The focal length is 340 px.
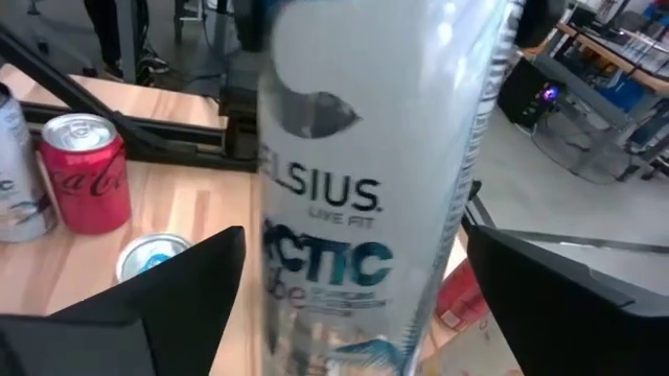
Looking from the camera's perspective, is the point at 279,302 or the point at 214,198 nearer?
the point at 279,302

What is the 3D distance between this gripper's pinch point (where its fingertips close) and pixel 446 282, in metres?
0.35

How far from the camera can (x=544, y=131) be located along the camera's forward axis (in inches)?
123.74

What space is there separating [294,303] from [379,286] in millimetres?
22

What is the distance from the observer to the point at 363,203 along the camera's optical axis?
68 millimetres

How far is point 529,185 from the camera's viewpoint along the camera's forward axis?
2450 mm

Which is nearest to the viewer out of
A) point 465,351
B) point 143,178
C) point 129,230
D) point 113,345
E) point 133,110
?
point 113,345

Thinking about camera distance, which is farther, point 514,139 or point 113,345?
point 514,139

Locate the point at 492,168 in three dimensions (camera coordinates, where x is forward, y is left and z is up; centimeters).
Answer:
(247.6, -117.2, 11.5)

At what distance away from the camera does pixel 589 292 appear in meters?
0.06

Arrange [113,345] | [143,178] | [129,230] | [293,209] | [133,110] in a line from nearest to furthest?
[113,345] → [293,209] → [129,230] → [143,178] → [133,110]

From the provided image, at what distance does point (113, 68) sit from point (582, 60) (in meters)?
3.71

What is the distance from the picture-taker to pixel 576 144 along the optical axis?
2989 mm

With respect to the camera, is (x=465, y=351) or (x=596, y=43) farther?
(x=596, y=43)

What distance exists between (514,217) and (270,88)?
2.36m

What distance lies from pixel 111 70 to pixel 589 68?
12.129 ft

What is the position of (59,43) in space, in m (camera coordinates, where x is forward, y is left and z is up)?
(1.920, 1.559, 0.805)

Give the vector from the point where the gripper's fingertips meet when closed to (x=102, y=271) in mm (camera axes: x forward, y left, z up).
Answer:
(237, 246, -71)

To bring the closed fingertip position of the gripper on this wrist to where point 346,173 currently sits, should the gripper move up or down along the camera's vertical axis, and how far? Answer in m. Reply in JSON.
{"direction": "up", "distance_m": 0.021}

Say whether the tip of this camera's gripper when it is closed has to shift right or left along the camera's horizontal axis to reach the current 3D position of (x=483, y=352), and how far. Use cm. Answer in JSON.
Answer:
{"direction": "right", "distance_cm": 11.2}

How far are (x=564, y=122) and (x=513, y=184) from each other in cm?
128.8

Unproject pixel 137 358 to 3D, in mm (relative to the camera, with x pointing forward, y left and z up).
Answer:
(56, 33, -29)

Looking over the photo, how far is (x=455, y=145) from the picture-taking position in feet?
0.21

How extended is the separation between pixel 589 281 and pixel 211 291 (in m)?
0.08

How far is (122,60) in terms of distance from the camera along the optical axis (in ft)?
4.73

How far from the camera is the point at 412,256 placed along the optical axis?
7.6cm

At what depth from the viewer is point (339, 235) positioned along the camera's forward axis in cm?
7.2
